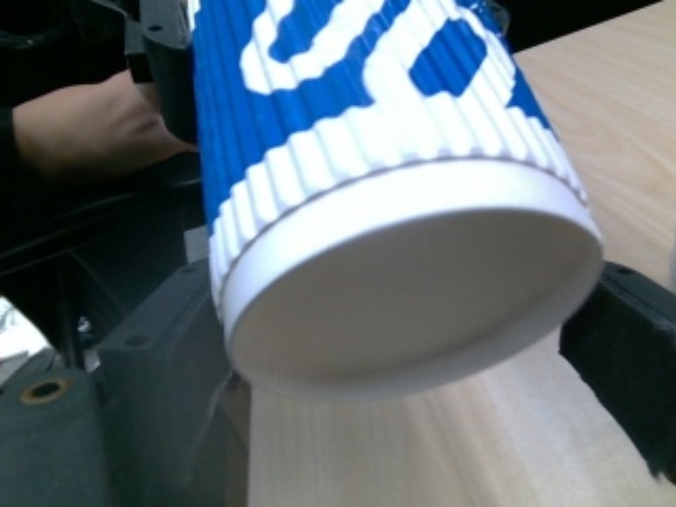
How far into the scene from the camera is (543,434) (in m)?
0.168

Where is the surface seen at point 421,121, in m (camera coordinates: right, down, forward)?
(0.012, -0.020, 0.067)

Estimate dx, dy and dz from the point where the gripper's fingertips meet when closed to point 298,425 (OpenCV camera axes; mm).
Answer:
(-31, 71, 94)

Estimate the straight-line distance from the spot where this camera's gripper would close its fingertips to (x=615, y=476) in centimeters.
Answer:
11.2

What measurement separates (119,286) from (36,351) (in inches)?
37.24

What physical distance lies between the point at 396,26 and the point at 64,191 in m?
0.380

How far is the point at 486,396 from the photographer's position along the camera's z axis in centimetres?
18.8

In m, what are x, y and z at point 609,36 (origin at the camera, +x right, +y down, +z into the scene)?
(0.267, -0.213, 0.434)

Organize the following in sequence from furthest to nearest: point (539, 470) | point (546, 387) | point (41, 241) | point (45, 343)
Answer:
1. point (45, 343)
2. point (41, 241)
3. point (546, 387)
4. point (539, 470)

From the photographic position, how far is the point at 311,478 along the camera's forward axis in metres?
0.185

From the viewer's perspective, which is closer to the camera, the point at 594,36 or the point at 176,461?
the point at 176,461

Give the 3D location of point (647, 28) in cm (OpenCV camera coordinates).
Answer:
(29.5, -21.5, 42.0)

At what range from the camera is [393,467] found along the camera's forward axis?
177 millimetres

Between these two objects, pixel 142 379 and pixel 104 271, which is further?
pixel 104 271

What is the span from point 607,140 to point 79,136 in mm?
377

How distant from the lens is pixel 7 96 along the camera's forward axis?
3.649 feet

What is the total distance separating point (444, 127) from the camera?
0.066 meters

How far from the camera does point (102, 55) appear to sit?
1096 mm

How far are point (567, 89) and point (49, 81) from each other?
1174mm

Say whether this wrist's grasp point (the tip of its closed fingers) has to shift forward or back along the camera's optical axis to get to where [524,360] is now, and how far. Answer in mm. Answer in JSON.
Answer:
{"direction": "forward", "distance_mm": 84}

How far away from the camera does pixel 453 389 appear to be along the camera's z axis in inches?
7.68

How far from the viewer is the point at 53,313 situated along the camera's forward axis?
40.53 inches

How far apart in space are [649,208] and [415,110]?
236mm

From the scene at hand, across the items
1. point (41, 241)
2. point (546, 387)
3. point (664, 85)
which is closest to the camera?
point (546, 387)

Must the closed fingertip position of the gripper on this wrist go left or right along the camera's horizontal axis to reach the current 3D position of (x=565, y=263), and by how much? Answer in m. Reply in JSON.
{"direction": "right", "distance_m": 0.020}

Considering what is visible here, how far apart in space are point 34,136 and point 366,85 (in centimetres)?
36.5

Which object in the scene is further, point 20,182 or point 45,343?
point 45,343
